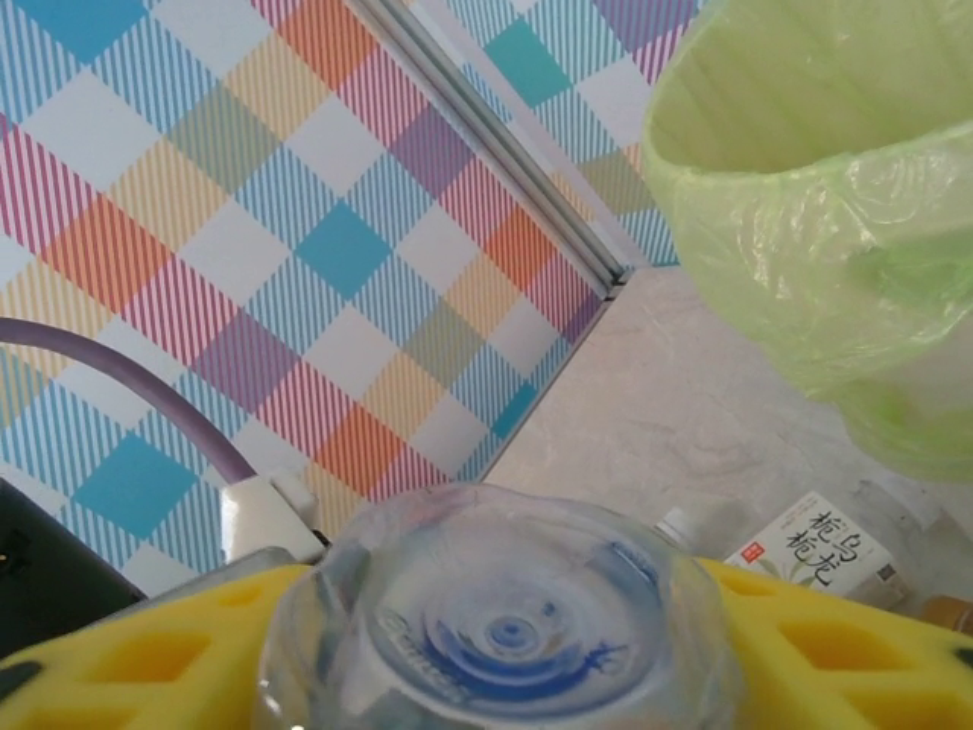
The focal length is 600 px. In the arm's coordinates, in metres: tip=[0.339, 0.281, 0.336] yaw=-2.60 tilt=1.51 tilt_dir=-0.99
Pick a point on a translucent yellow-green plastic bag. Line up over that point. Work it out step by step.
Translucent yellow-green plastic bag: pixel (809, 145)
Spot straight below the gripper: below the picture
Offset right in the picture ≈ 0.145 m
Offset up in the picture ≈ 0.266 m
Picture right, in the arm's axes = (cos(yaw), sin(yaw)) = (cos(-2.60), sin(-2.60)) = (-0.857, -0.516)
Picture up, in the arm's axes = (-sin(yaw), cos(yaw)) = (0.516, -0.857)
Move = offset right × picture right + offset up × picture up = 0.145 × (-0.857, -0.516) + 0.266 × (0.516, -0.857) = (0.013, -0.303) m
Goal = tip + move = (0.339, 0.281) + (0.013, -0.303) = (0.352, -0.022) m
Length of the move = √(0.013² + (-0.303)²) = 0.303 m
Already lined up (within 0.02 m)? 0.303 ≥ 0.02, so no
